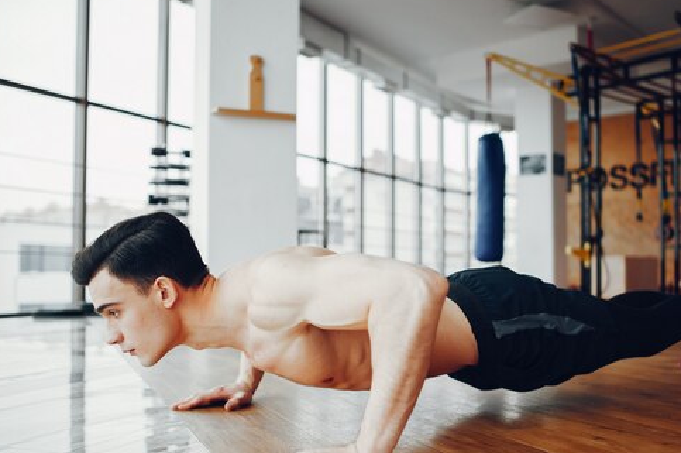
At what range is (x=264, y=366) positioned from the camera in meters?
1.30

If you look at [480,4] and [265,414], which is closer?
[265,414]

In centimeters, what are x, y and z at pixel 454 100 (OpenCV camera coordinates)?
(179, -196, 967)

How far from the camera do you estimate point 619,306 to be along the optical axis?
154cm

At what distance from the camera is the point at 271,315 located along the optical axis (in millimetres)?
1169

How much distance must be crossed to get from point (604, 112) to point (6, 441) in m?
10.3

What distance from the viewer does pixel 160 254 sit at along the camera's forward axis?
1.20 m

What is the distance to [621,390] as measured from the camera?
1888 mm

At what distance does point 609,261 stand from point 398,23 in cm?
354

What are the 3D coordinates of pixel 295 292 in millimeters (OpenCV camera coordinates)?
(-80, 120, 1123)

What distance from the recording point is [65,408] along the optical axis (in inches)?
67.7

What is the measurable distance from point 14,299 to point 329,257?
4.91 meters

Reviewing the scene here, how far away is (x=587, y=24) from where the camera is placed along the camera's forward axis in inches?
264

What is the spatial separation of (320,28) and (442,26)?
4.61 ft

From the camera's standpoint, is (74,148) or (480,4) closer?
(74,148)

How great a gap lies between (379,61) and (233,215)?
5.15m

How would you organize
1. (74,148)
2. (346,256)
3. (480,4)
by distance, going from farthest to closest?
(480,4) > (74,148) > (346,256)

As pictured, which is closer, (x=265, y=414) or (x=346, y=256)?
(x=346, y=256)

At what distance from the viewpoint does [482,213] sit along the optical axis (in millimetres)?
3334

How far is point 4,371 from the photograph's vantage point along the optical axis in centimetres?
237

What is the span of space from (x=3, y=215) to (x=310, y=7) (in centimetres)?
366

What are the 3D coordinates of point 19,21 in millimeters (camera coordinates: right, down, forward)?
(-2592, -1649, 5270)

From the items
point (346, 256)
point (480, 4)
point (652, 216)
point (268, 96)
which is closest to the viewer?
point (346, 256)
